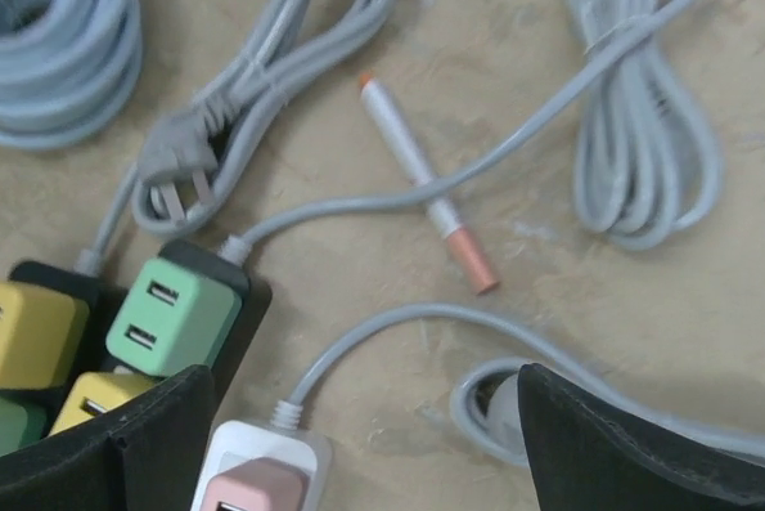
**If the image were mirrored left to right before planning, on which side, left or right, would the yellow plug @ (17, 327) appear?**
Right.

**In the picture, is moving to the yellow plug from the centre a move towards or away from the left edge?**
Towards.

